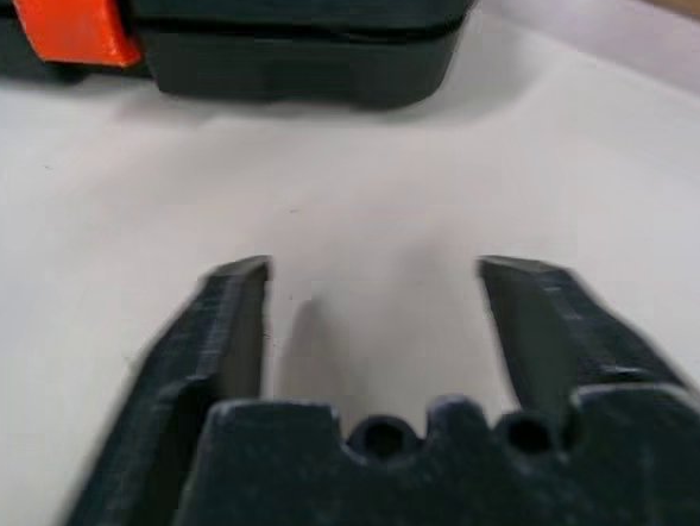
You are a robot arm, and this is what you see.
Question: Estimate depth: the spot at column 196, row 135.
Answer: I'd say 15.7 cm.

Question: Distance of the spot at column 578, row 301 from the lens?
Answer: 7.4 cm.

Question: Give the depth of the spot at column 491, row 305 relative to the camera.
Answer: The depth is 10.1 cm.

Question: Which sits further from the lens, the spot at column 310, row 113 or the spot at column 505, row 361?
Answer: The spot at column 310, row 113.

Question: Estimate, in the real 3D scene, the distance from the spot at column 310, row 113 to the spot at column 196, row 135.
Answer: My estimate is 3.9 cm.

Question: Estimate how far from the lens the spot at column 218, row 294 is.
Answer: 7.7 cm.

